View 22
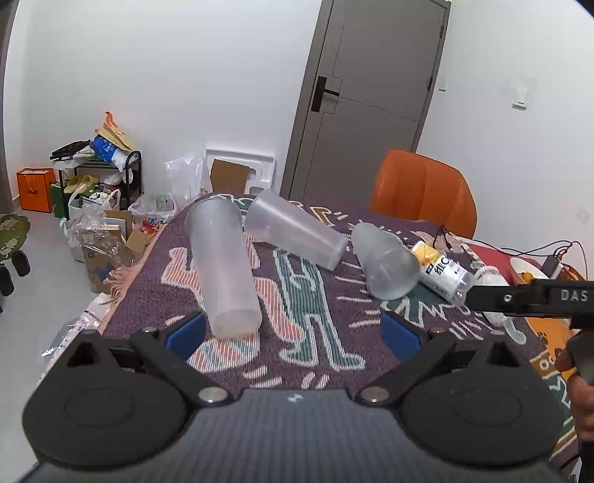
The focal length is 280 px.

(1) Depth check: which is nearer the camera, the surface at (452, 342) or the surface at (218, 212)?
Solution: the surface at (452, 342)
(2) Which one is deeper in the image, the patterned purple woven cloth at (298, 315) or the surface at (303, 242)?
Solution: the surface at (303, 242)
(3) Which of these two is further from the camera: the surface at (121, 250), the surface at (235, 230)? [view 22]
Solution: the surface at (121, 250)
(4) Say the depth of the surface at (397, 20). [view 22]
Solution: 123.5 cm
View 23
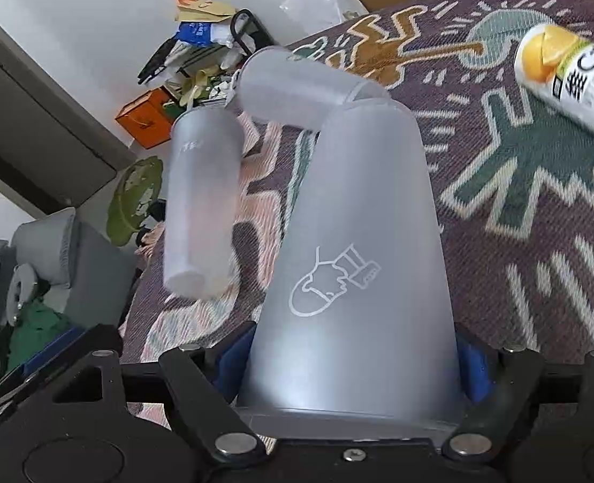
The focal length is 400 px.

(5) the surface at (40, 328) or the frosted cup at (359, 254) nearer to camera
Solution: the frosted cup at (359, 254)
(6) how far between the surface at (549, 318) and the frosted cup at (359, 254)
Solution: 14.5 cm
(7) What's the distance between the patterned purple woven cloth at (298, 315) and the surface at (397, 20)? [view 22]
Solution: 190.3 cm
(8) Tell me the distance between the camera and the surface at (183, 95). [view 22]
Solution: 143.4 cm
